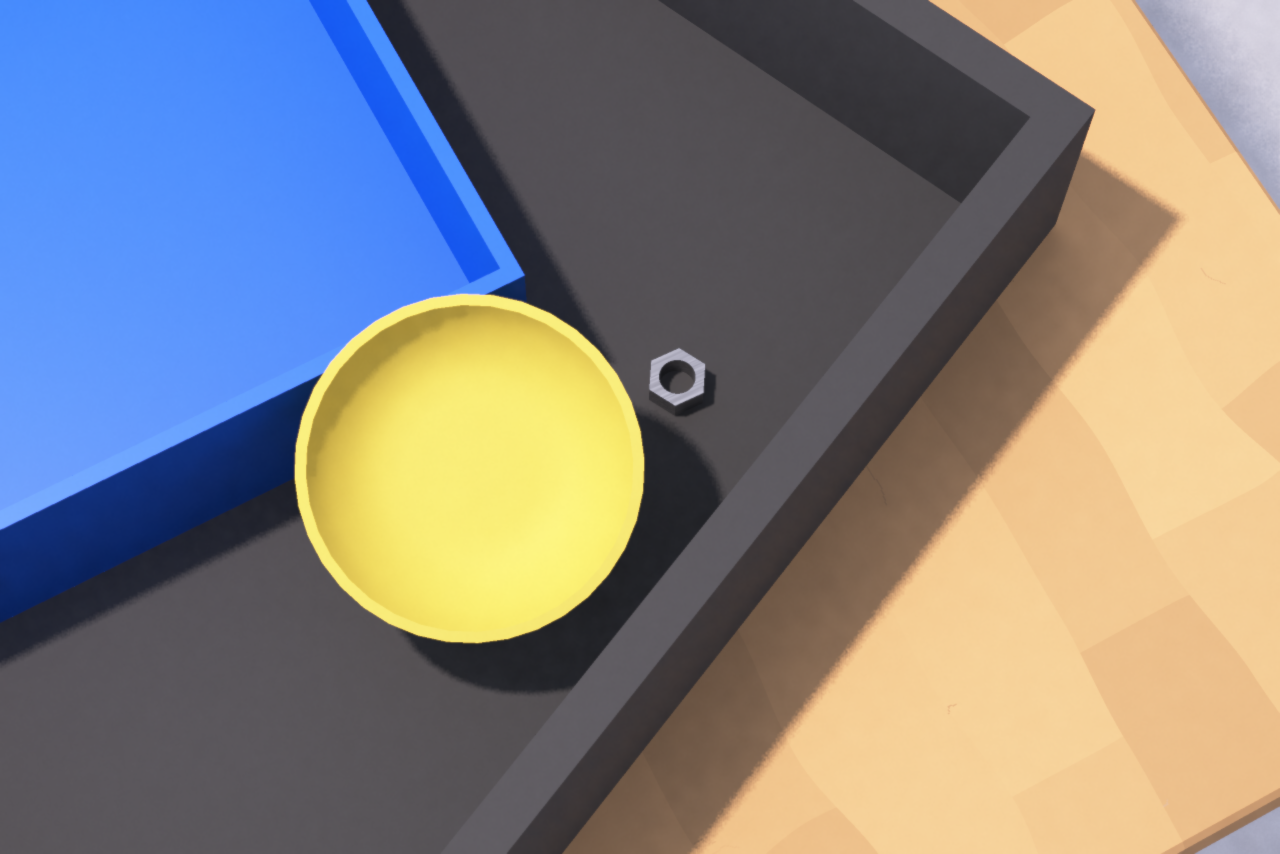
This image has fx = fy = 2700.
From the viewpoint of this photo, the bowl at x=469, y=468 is seventy-six centimetres away.
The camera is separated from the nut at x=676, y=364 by eighty-one centimetres.
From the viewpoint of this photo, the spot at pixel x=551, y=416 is seventy-six centimetres away.
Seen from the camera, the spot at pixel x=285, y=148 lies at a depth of eighty-three centimetres.
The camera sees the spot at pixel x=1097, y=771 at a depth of seventy-seven centimetres.
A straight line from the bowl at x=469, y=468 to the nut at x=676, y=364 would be eight centimetres long.
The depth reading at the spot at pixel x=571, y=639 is seventy-eight centimetres.
